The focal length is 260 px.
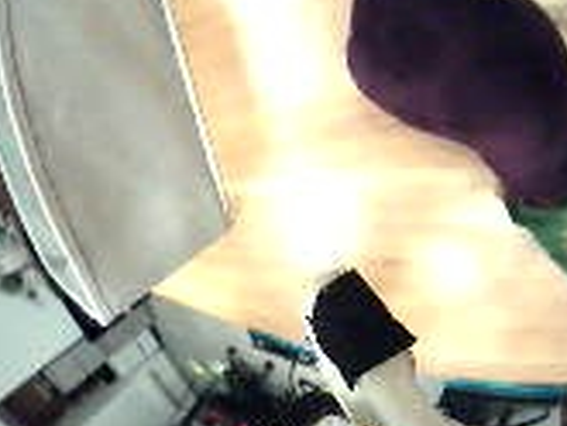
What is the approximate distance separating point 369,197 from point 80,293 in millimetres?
295

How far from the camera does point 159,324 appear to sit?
283.9cm

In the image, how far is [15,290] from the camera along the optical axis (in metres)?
1.396

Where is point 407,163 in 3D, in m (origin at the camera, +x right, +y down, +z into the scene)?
(0.086, -0.034, 0.173)

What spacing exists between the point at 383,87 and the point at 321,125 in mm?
84

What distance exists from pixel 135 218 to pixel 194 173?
0.234 feet

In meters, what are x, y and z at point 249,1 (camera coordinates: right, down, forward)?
(-0.021, -0.163, 0.165)

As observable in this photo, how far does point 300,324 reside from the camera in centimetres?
29.8

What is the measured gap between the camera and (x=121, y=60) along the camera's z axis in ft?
0.519

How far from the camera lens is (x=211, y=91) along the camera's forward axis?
218mm

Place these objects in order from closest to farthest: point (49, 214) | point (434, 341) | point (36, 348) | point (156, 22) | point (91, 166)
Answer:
point (49, 214) → point (91, 166) → point (156, 22) → point (434, 341) → point (36, 348)

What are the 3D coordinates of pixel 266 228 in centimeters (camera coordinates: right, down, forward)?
(-1.7, 1.5, 25.9)

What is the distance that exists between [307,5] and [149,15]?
13.8cm

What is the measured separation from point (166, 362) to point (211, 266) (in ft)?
11.920

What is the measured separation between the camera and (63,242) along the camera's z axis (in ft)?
0.417

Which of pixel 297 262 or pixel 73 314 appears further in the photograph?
pixel 73 314

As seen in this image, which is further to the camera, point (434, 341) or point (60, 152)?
point (434, 341)

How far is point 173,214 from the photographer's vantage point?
20.9 cm

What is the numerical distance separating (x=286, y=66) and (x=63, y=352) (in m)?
3.011

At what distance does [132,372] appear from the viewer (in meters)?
2.541

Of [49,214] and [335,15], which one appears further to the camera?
[335,15]

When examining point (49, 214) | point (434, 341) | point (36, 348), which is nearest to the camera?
point (49, 214)

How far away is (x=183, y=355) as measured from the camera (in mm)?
2915
